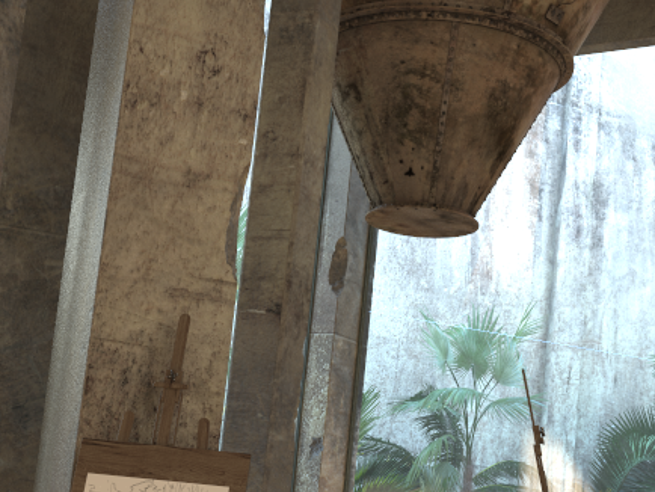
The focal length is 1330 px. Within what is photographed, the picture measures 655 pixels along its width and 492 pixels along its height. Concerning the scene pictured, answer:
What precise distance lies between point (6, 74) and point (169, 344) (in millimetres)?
2355

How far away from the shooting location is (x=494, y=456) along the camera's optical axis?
52.0 metres

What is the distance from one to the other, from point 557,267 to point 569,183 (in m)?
3.70

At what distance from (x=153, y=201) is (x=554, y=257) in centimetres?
5115

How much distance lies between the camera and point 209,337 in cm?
581

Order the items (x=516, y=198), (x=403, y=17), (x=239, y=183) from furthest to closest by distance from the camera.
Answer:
(x=516, y=198) → (x=403, y=17) → (x=239, y=183)

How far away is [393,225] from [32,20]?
2970mm

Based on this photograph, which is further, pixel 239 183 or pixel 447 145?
pixel 447 145

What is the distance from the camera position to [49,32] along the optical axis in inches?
374

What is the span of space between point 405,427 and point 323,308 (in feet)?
136

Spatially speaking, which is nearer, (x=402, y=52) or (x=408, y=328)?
(x=402, y=52)

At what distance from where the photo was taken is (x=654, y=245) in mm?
58088

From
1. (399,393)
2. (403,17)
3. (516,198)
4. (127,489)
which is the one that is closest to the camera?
(127,489)

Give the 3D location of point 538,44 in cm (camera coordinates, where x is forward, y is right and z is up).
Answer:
(934, 145, 138)

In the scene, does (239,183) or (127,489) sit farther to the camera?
(239,183)

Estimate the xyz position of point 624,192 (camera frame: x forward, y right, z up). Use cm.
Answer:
(5770, 1270, 224)

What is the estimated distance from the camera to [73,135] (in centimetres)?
941

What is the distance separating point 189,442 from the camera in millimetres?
5686

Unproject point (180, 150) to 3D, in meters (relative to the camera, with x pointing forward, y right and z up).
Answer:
(5.93, -0.66, 0.42)

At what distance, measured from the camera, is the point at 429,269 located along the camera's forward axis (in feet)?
176

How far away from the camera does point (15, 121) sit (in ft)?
30.4

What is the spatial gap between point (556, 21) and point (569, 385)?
47.0 metres

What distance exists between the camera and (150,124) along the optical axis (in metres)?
5.90
